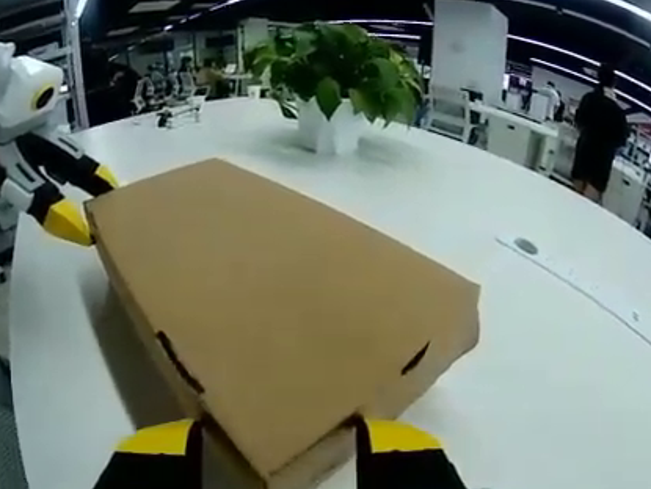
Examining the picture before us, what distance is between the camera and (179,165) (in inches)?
24.60

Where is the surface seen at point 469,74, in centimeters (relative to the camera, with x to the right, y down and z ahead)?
(245.7, -282.0, 457.7)

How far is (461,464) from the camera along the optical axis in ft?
0.55

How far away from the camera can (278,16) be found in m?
5.51

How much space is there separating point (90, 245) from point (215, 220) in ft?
0.38

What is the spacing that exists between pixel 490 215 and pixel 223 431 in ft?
1.74

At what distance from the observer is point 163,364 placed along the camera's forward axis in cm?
12.6

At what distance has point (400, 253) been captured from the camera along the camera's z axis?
0.620 feet

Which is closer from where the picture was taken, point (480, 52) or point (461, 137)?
point (461, 137)

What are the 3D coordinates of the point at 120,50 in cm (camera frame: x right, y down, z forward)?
(-378.4, -399.1, 475.1)

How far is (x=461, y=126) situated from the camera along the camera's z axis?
115.36 inches

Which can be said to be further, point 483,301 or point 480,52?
point 480,52

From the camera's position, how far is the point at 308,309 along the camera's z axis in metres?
0.14

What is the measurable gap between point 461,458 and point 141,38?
7.32 metres

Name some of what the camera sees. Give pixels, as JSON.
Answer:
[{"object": "white table", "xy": [589, 378]}]

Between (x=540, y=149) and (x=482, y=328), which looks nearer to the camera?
(x=482, y=328)

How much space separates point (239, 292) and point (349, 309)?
5.2 cm

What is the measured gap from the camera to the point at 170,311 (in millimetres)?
137
